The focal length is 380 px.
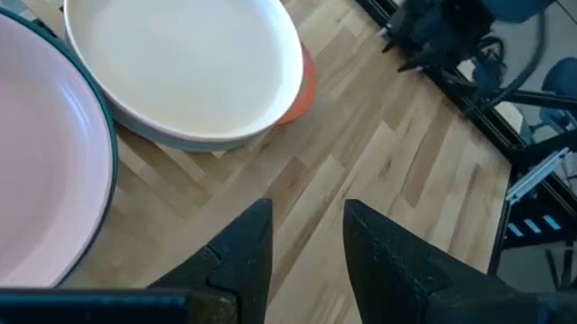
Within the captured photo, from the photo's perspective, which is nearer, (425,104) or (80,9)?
(80,9)

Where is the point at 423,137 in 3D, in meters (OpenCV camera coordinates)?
(0.258, -0.048, 0.724)

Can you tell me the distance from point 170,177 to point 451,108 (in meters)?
0.699

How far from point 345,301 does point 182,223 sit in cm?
32.1

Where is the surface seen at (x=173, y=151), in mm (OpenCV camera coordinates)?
(-89, -9, 287)

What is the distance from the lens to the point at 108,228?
0.246 metres

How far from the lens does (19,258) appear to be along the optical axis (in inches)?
8.23

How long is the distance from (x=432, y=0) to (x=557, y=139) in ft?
1.861

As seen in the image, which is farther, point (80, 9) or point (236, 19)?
point (236, 19)

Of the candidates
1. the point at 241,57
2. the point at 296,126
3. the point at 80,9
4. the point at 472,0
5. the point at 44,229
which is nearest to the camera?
the point at 44,229

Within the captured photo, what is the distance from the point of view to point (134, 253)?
24.9 cm

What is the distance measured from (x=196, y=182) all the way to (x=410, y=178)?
18.60 inches

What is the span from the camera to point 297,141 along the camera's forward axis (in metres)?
0.566

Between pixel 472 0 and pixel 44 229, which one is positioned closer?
pixel 44 229

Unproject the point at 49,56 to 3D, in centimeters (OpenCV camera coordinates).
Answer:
(-14.8, -6.5, 22.4)

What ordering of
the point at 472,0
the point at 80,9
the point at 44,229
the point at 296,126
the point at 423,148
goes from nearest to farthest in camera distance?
1. the point at 44,229
2. the point at 80,9
3. the point at 472,0
4. the point at 296,126
5. the point at 423,148

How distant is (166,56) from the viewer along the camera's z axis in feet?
0.932

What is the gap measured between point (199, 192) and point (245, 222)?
20.9 cm

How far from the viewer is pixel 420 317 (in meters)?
0.064

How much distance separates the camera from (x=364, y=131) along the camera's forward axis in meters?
0.648

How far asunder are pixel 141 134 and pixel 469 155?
2.316 ft

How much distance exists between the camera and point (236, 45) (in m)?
0.322

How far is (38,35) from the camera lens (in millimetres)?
222
